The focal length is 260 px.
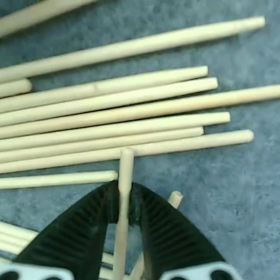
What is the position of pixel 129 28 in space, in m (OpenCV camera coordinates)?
(-0.004, -0.044, 0.103)

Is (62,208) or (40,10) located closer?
(40,10)

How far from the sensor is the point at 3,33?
0.103 meters

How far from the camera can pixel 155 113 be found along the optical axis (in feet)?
0.365

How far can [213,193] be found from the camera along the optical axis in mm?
131

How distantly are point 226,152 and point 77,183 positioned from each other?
74 millimetres

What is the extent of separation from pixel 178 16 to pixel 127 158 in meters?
0.062

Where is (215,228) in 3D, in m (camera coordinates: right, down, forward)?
(0.039, 0.047, 0.139)

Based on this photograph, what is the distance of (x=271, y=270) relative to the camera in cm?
14.8

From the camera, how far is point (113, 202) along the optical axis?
0.112m

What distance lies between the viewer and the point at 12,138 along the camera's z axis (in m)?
0.118

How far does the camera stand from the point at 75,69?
0.362ft

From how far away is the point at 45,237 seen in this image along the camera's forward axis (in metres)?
0.088

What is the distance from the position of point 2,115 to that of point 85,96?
0.038 m

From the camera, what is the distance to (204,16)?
101 millimetres

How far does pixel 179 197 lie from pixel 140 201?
2.6 cm

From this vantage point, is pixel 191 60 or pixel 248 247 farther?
pixel 248 247

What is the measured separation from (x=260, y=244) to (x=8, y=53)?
15.4 centimetres

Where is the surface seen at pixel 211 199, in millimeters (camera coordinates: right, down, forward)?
(36, 30, 132)

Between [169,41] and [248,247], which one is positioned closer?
[169,41]
